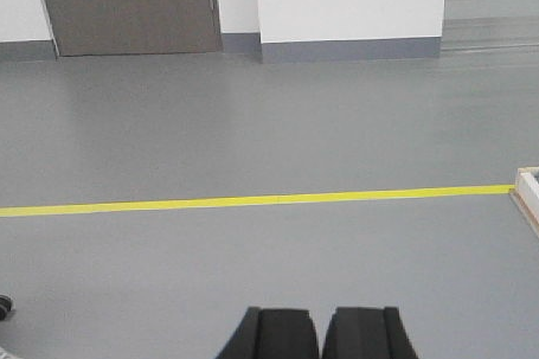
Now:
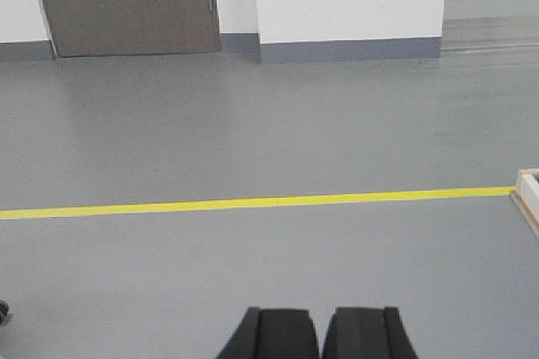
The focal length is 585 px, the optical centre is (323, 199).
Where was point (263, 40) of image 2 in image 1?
[264, 40]
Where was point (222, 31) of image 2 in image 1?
[223, 31]
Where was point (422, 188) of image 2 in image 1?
[422, 187]
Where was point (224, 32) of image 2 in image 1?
[225, 32]
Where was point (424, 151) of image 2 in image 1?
[424, 149]
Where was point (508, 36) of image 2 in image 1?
[508, 36]
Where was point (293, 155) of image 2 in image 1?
[293, 154]
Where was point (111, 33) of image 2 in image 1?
[113, 33]
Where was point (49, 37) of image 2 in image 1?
[51, 36]
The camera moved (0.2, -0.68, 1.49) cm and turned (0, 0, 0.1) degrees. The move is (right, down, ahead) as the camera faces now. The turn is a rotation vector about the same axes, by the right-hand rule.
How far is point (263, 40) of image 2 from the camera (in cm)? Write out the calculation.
Same point in image 1: (264, 40)
Lens distortion: small
With the camera's turn undone = (264, 40) rotated by (0, 0, -0.1) degrees = (264, 40)
Shift in x = 264 - 263 = 1 px, too small to triangulate
Estimated depth ~ 302.7 cm
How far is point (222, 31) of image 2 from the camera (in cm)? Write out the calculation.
Same point in image 1: (223, 31)
Lens distortion: small
With the camera's turn undone = (223, 31) rotated by (0, 0, -0.1) degrees = (223, 31)
Shift in x = 223 - 222 = 1 px, too small to triangulate
Estimated depth ~ 323.1 cm
